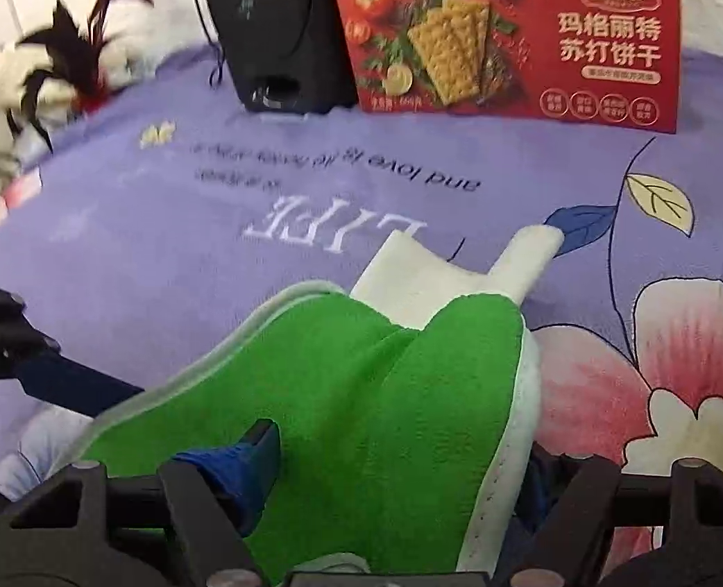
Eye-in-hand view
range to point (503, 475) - 9.2 centimeters
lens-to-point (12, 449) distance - 18.8 centimeters
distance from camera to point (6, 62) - 54.2 centimeters
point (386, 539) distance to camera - 10.2 centimeters
